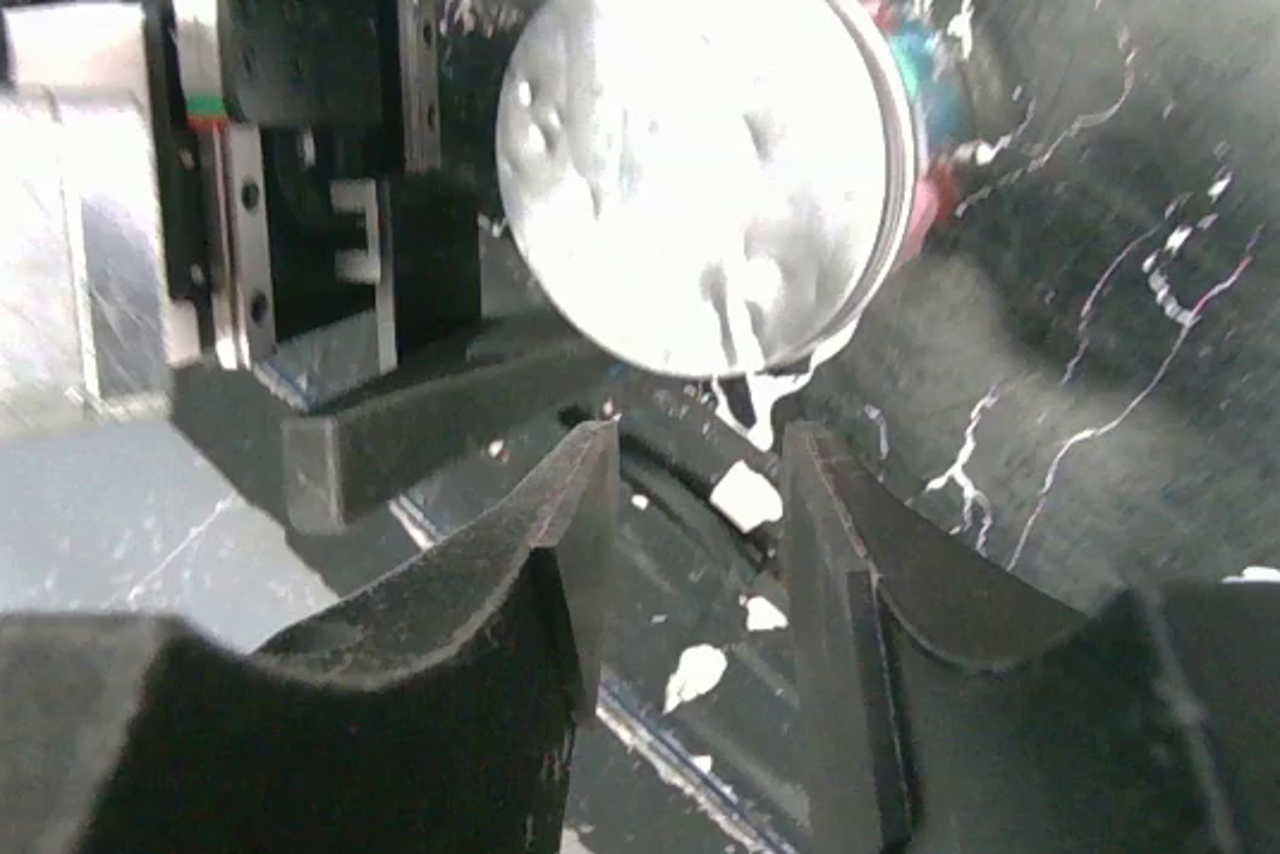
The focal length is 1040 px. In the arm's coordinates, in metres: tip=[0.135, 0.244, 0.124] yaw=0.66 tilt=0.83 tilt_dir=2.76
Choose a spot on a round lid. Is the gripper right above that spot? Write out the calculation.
Round lid: at (699, 151)
Where the gripper would land: (929, 309)
Error right in the image ~ -0.024 m
Error up in the image ~ 0.040 m
Image right, in the arm's axes = (cos(yaw), sin(yaw)) = (cos(0.66), sin(0.66)) = (0.790, 0.613)
Image up, in the arm's axes = (-sin(yaw), cos(yaw)) = (-0.613, 0.790)
Move = error right * image right + error up * image up = -0.024 * (0.790, 0.613) + 0.040 * (-0.613, 0.790) = (-0.043, 0.017) m
New position = tip + move = (0.135, 0.244) + (-0.043, 0.017) = (0.092, 0.261) m
Length of the move = sqrt((-0.043)**2 + 0.017**2) = 0.046 m
Lined up (within 0.02 m)? 0.046 >= 0.02, so no
